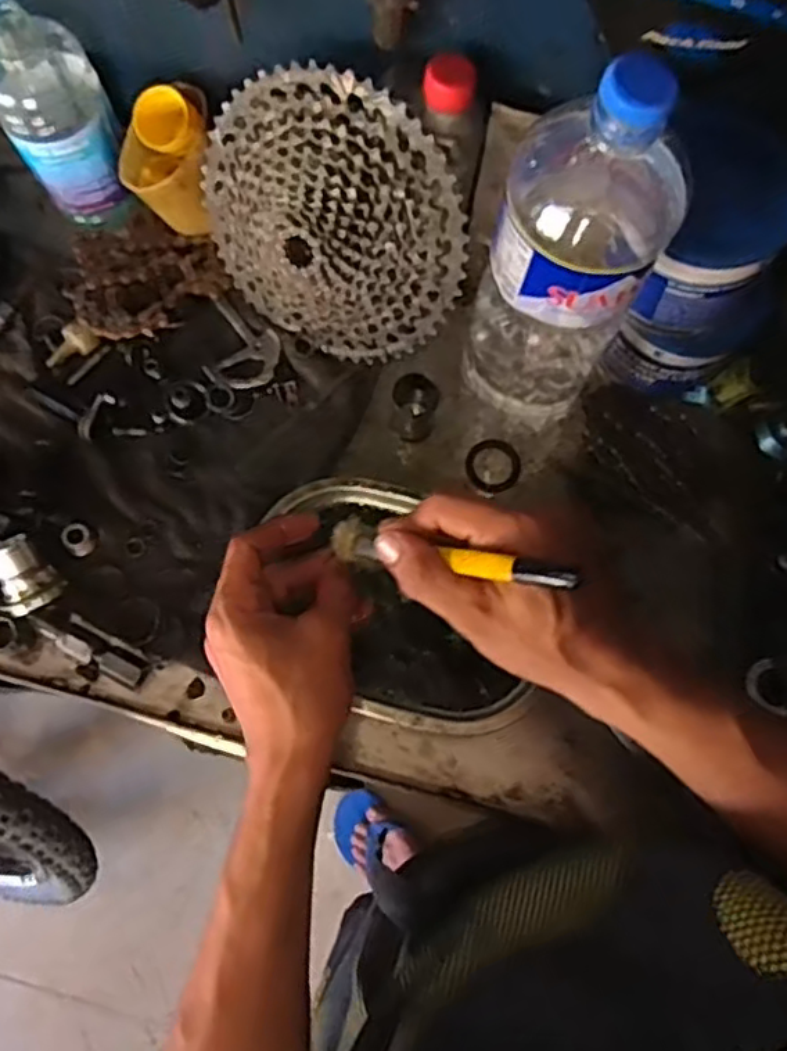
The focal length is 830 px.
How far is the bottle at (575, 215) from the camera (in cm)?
47.5
